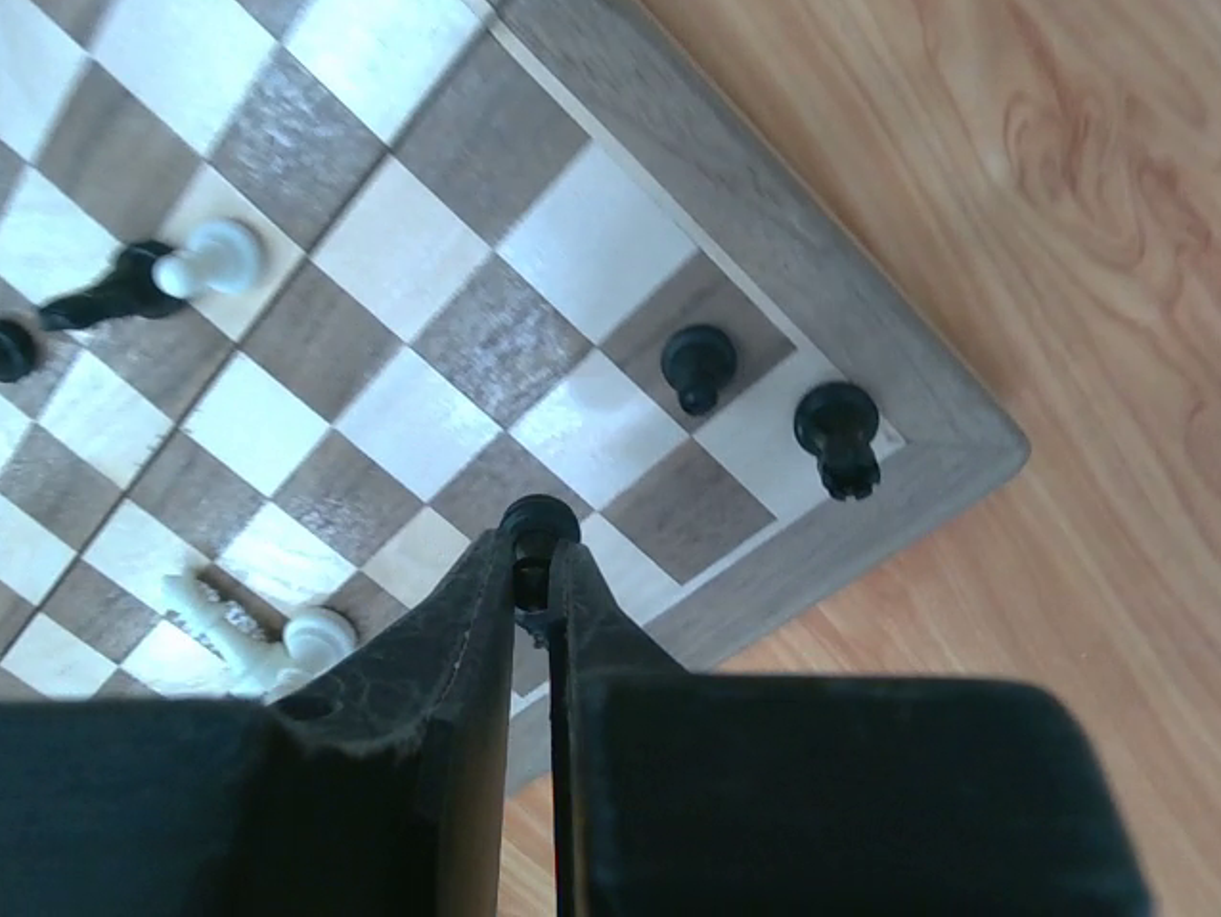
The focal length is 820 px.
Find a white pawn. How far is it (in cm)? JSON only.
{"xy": [217, 265], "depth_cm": 17.3}
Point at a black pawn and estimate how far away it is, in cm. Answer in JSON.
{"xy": [701, 353], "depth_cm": 17.0}
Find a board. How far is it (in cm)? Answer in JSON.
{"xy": [510, 194], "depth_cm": 16.6}
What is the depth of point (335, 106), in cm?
16.3
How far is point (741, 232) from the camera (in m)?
0.163
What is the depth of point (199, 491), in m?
0.216
